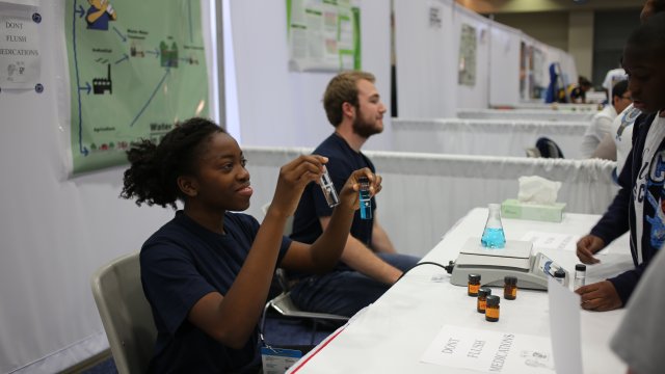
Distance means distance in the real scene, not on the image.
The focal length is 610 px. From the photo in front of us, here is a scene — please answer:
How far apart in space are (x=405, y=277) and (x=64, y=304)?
1541 mm

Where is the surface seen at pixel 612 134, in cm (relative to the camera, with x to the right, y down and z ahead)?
(156, -29, 339)

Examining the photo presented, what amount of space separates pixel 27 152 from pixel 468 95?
6.34m

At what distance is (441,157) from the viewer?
3.18 metres

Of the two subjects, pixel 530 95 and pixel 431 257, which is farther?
pixel 530 95

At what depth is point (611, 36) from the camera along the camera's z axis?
55.4 ft

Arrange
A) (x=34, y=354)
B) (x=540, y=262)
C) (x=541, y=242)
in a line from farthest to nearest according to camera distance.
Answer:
1. (x=34, y=354)
2. (x=541, y=242)
3. (x=540, y=262)

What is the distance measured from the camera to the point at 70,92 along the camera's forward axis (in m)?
2.40

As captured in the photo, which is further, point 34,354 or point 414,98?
point 414,98

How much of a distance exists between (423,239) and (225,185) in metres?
2.09

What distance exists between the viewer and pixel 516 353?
3.74 feet

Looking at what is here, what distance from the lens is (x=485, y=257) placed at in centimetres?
159

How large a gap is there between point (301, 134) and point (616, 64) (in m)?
15.4

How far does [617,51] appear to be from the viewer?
16906mm

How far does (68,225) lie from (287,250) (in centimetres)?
118

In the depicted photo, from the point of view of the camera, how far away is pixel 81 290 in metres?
2.53

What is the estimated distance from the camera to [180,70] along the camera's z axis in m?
2.99

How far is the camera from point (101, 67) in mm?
2516

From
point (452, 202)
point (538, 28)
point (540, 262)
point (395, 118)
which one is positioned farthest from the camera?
point (538, 28)

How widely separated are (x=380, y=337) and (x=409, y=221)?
2.16 m

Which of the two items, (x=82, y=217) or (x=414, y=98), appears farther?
(x=414, y=98)

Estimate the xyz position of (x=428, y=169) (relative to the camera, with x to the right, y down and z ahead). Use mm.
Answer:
(509, -91, 3221)

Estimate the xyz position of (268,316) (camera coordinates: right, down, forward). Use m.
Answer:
(-0.27, 0.54, 2.53)
